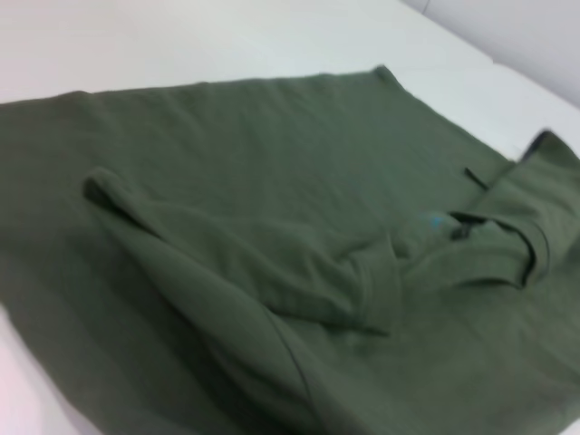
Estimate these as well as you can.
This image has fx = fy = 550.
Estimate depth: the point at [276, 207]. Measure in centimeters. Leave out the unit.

39.8

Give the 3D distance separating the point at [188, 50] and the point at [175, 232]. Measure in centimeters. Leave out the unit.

30.4

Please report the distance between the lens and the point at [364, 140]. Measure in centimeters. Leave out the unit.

52.2

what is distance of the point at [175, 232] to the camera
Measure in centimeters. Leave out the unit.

32.8

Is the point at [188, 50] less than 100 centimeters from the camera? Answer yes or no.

yes

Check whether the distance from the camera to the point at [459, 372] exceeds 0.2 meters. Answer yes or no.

yes

